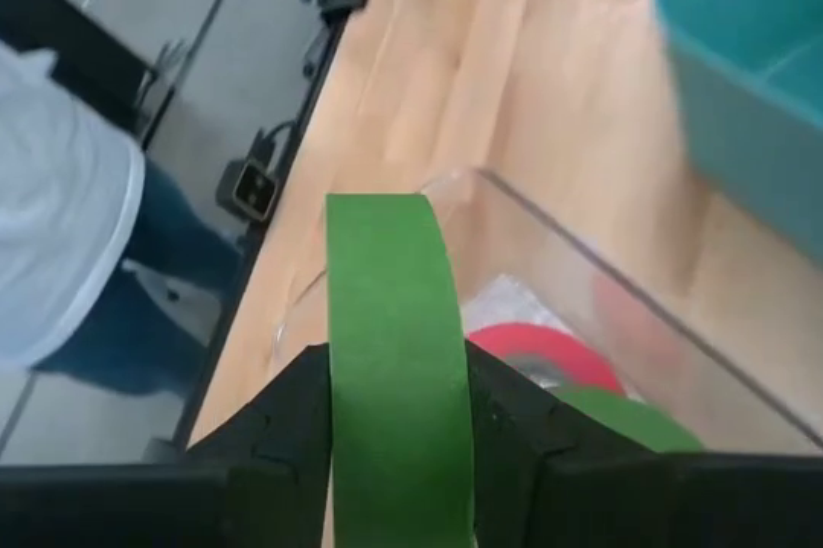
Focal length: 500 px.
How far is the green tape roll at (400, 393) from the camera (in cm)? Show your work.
Actual size ≈ 2.4 cm
Opposite edges: (332, 373), (466, 369)
Size in the image = √((466 - 332)² + (373 - 369)²) = 134 px
Depth = focal length × actual size / size in the image = 500 × 2.4 / 134 = 9.0 cm
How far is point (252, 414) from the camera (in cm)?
6.9
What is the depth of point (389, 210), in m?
0.116
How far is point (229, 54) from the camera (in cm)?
239.8
